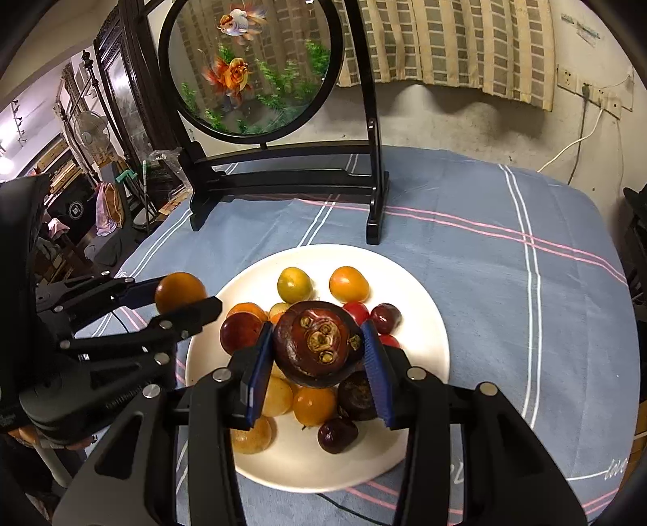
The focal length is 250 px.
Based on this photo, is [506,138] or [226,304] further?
[506,138]

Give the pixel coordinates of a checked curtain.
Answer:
(444, 49)

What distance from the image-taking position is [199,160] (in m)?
0.403

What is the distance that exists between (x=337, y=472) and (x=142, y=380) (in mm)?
160

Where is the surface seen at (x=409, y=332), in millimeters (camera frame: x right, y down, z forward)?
(83, 64, 217)

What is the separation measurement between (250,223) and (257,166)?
213 millimetres

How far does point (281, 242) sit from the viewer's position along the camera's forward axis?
0.355m

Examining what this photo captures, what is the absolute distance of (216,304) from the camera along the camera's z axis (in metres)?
0.150

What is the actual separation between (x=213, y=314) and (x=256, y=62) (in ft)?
1.009

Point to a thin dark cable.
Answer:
(341, 507)

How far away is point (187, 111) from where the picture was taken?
12.37 inches

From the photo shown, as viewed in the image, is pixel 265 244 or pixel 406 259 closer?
pixel 406 259

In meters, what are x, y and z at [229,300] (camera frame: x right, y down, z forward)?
(-0.107, 0.042, 0.276)

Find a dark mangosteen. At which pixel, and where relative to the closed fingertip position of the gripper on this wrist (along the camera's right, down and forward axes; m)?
(317, 342), offset (-0.002, -0.004, -0.028)

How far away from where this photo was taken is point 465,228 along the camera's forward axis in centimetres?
28.6

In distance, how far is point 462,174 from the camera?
355 mm

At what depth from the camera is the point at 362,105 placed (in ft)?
2.622

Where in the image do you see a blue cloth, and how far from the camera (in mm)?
(526, 303), 200 mm

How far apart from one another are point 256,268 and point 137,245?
188.2 cm

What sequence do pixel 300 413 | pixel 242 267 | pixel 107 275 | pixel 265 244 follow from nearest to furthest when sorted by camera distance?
pixel 107 275 < pixel 300 413 < pixel 242 267 < pixel 265 244

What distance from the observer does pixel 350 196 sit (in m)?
0.398
